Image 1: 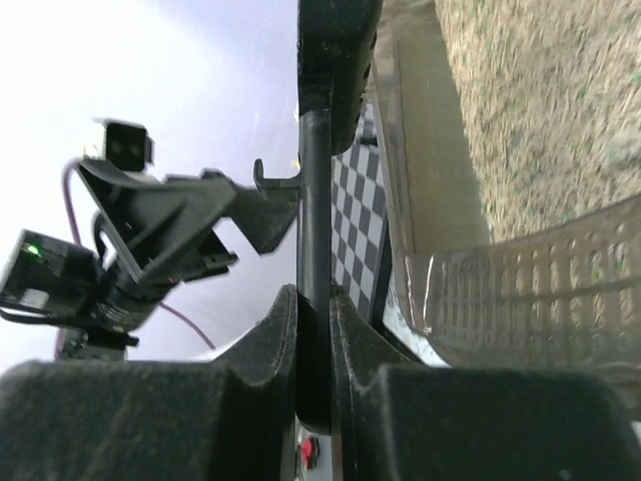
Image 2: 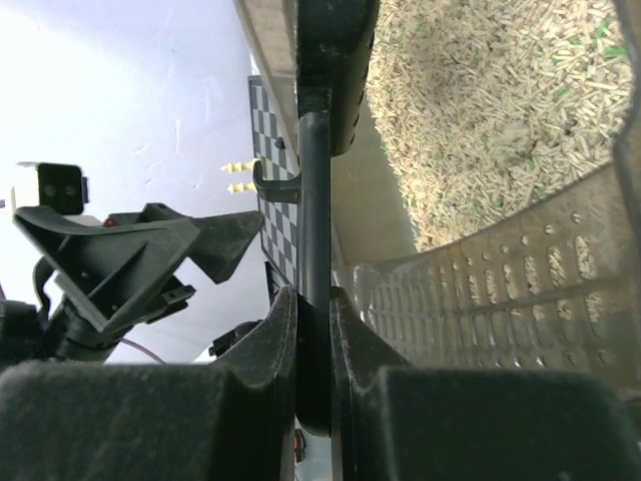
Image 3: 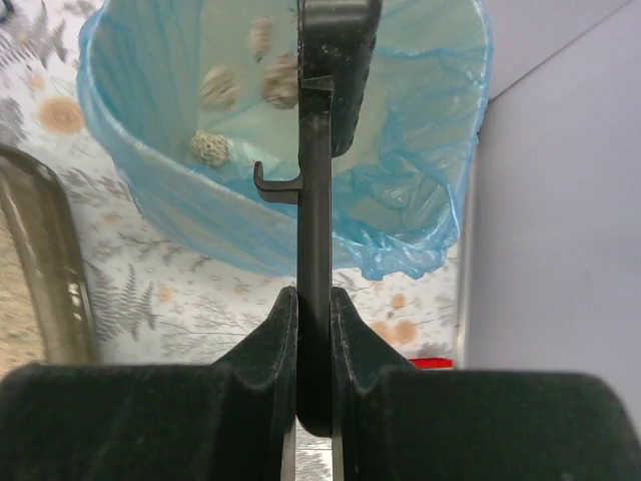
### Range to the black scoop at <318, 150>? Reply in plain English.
In this image, the depth of the black scoop at <318, 150> is roughly 0.143 meters.

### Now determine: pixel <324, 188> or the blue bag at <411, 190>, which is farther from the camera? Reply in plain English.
Between the blue bag at <411, 190> and pixel <324, 188>, the one that lies farther from the camera is the blue bag at <411, 190>.

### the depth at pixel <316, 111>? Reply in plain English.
Pixel <316, 111> sits 0.146 meters from the camera.

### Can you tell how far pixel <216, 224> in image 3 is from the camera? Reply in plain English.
The distance from the camera to pixel <216, 224> in image 3 is 0.240 meters.

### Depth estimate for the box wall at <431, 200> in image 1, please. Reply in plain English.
The camera depth at the box wall at <431, 200> in image 1 is 0.300 meters.

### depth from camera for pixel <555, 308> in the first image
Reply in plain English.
Along the camera's viewing axis, pixel <555, 308> in the first image is 0.155 meters out.

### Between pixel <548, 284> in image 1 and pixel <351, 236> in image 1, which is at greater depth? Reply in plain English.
Checking pixel <548, 284> in image 1 against pixel <351, 236> in image 1, the farther from the camera turns out to be pixel <351, 236> in image 1.

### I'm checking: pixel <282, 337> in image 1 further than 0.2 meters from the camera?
no

